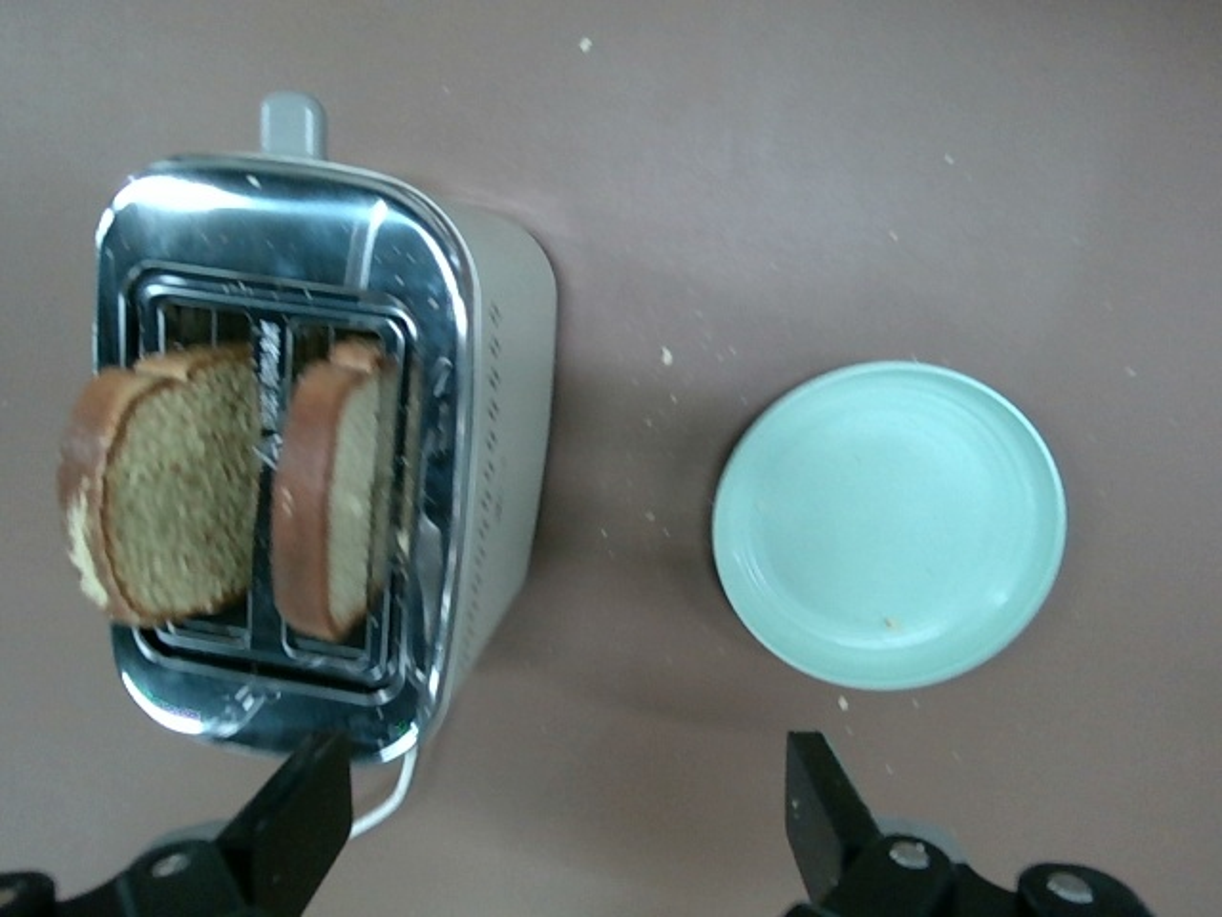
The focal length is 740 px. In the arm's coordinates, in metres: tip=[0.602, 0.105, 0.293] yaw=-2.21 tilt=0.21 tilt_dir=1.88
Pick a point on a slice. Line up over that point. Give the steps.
Slice: at (159, 463)
Where the gripper would land: (658, 442)
Gap right in the picture ≈ -0.168 m
Gap up in the picture ≈ 0.038 m, after correcting for the viewing angle (in raw pixels, the point is below the landing spot)
Picture right, in the arm's axes = (cos(yaw), sin(yaw)) = (cos(-2.21), sin(-2.21)) = (-0.597, -0.803)
Picture up, in the arm's axes = (-sin(yaw), cos(yaw)) = (0.803, -0.597)
Move = gap right · picture right + gap up · picture up = -0.168 · (-0.597, -0.803) + 0.038 · (0.803, -0.597) = (0.131, 0.112) m
Goal = tip + move = (0.602, 0.105) + (0.131, 0.112) = (0.733, 0.217) m
Length of the move = √(0.131² + 0.112²) = 0.172 m
Lined up before moving (within 0.02 m)? 0.172 ≥ 0.02, so no
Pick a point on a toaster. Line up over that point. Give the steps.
Toaster: at (281, 249)
Where the gripper would land: (658, 442)
Gap right in the picture ≈ -0.123 m
Gap up in the picture ≈ 0.112 m
Picture right, in the arm's axes = (cos(yaw), sin(yaw)) = (cos(-2.21), sin(-2.21)) = (-0.597, -0.803)
Picture up, in the arm's axes = (-sin(yaw), cos(yaw)) = (0.803, -0.597)
Move = gap right · picture right + gap up · picture up = -0.123 · (-0.597, -0.803) + 0.112 · (0.803, -0.597) = (0.163, 0.032) m
Goal = tip + move = (0.602, 0.105) + (0.163, 0.032) = (0.765, 0.137) m
Length of the move = √(0.163² + 0.032²) = 0.166 m
Lined up before moving (within 0.02 m)? 0.166 ≥ 0.02, so no
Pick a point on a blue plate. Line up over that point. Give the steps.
Blue plate: at (888, 514)
Where the gripper would land: (658, 442)
Gap right in the picture ≈ 0.138 m
Gap up in the picture ≈ -0.043 m
Picture right, in the arm's axes = (cos(yaw), sin(yaw)) = (cos(-2.21), sin(-2.21)) = (-0.597, -0.803)
Picture up, in the arm's axes = (-sin(yaw), cos(yaw)) = (0.803, -0.597)
Move = gap right · picture right + gap up · picture up = 0.138 · (-0.597, -0.803) + (-0.043) · (0.803, -0.597) = (-0.117, -0.085) m
Goal = tip + move = (0.602, 0.105) + (-0.117, -0.085) = (0.485, 0.020) m
Length of the move = √((-0.117)² + (-0.085)²) = 0.145 m
Lined up before moving (within 0.02 m)? 0.145 ≥ 0.02, so no
